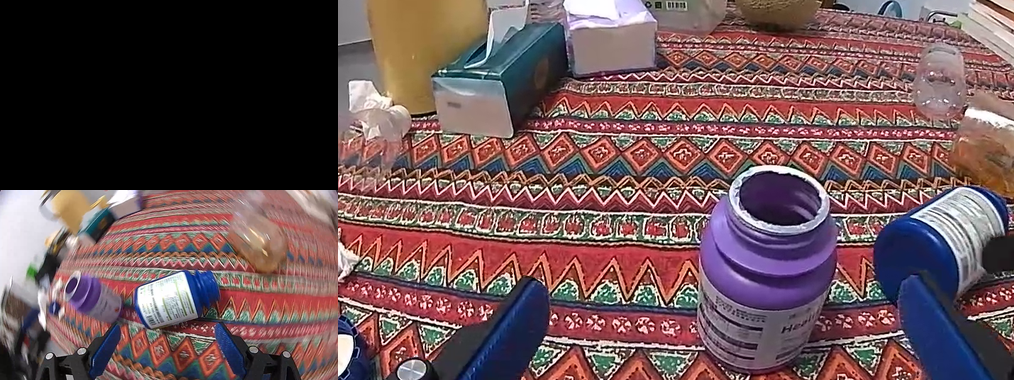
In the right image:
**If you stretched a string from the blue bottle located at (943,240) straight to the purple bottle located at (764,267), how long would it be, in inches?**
4.2 inches

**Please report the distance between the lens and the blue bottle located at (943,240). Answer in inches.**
8.1 inches

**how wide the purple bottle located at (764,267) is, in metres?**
0.058 metres

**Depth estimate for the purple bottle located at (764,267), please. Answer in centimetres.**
16.6 centimetres

